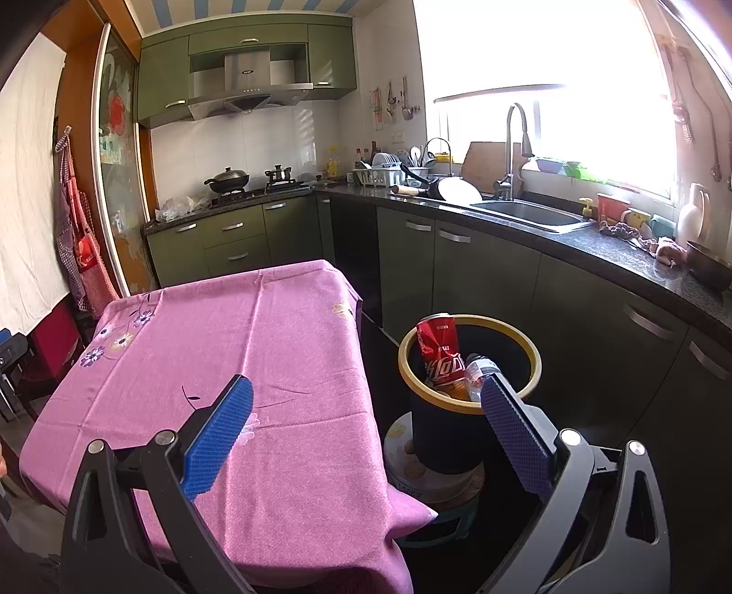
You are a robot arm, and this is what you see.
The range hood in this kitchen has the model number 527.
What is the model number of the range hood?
It is 527.
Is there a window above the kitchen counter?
Yes, there is.
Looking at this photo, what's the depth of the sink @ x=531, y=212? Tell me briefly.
90.2 cm from the camera.
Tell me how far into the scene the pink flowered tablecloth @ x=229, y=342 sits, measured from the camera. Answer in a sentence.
I'd estimate 40.8 cm.
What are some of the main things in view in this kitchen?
There is a table with a pink cloth, a bin with a red can in it, green cabinets, a stove, a range hood and a sink.
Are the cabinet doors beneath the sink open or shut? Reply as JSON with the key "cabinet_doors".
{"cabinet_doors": "shut"}
